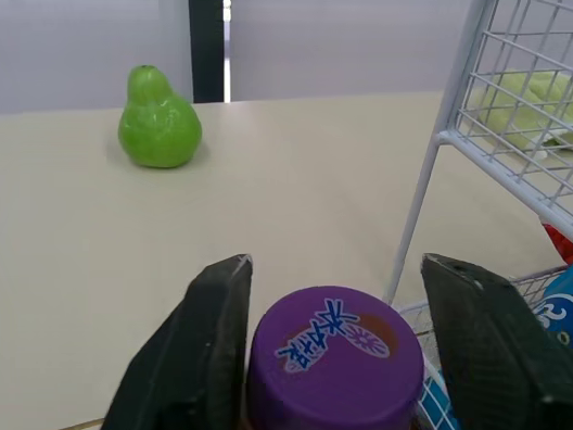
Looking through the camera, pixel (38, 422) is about 8.3 in away.
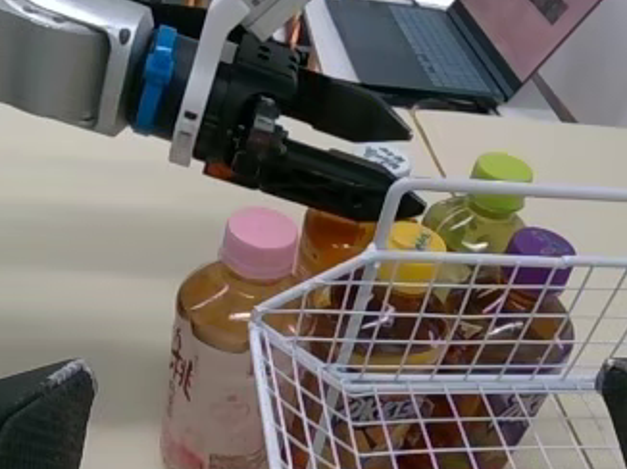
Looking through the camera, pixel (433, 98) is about 46.1 in away.
